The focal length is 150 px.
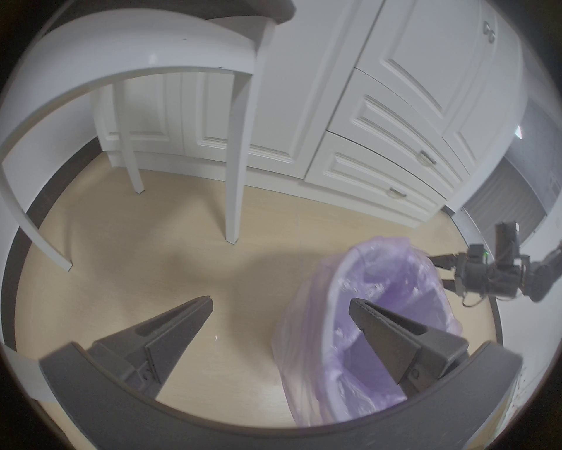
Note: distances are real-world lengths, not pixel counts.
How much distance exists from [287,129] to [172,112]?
32.9 cm

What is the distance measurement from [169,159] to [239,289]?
0.48 metres

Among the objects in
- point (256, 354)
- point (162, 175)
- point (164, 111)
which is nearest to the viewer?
point (256, 354)

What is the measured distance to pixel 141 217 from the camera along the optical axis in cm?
33.6

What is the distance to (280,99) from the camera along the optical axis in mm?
305

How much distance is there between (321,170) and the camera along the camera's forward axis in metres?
0.47

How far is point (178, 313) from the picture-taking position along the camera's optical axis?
0.06m

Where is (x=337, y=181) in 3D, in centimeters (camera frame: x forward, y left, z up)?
(49.5, -19.7, 15.3)

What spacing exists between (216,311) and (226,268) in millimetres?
100

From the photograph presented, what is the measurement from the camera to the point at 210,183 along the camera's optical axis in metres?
0.49

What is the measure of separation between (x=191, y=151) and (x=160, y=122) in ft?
0.44

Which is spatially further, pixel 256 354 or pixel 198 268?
pixel 198 268

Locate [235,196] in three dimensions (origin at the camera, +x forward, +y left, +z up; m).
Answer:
(0.258, 0.079, 0.051)

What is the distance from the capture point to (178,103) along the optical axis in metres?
0.29

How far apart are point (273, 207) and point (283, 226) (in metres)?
0.08

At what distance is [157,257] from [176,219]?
0.12 meters

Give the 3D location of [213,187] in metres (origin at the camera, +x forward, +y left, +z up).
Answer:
(0.482, 0.228, 0.127)

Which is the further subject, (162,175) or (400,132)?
(162,175)

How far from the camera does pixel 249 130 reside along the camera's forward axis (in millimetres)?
184

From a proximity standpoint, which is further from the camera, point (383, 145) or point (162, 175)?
point (162, 175)

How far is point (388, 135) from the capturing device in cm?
35.1

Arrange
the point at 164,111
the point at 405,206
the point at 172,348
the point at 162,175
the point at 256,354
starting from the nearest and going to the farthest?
the point at 172,348 → the point at 256,354 → the point at 164,111 → the point at 162,175 → the point at 405,206

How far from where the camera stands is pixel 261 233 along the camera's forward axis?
42.5 cm
